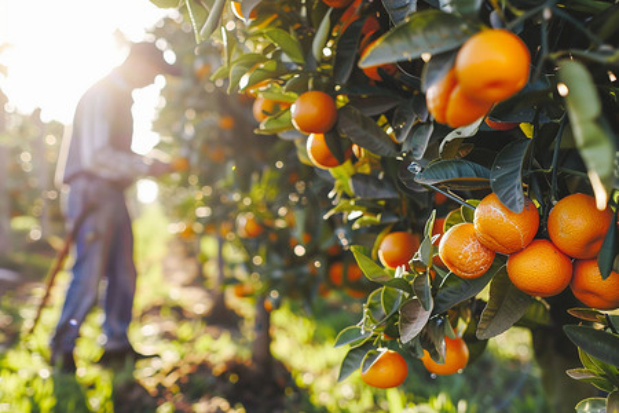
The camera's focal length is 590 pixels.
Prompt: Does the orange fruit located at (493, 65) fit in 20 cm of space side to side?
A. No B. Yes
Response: B

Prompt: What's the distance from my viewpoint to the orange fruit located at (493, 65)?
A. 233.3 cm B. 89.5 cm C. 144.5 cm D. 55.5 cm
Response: D

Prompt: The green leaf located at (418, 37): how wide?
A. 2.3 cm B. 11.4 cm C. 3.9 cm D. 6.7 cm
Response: C

